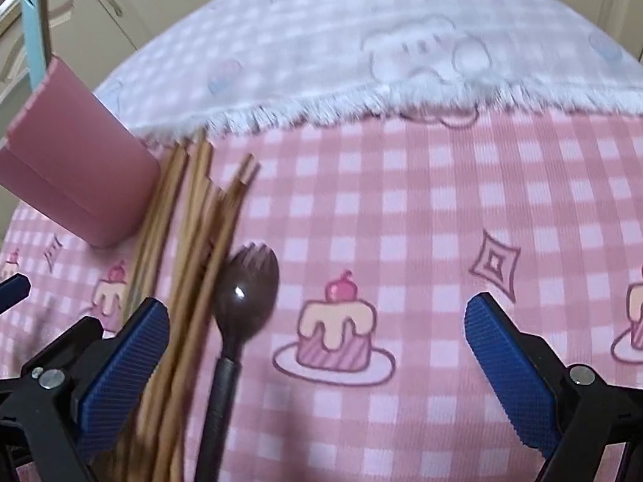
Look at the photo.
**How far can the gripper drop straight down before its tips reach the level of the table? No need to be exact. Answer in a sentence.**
The tips are 0.04m up.

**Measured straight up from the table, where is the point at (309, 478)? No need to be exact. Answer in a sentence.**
Its height is 0.00m.

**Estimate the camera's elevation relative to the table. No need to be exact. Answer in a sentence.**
The camera is at 0.16m.

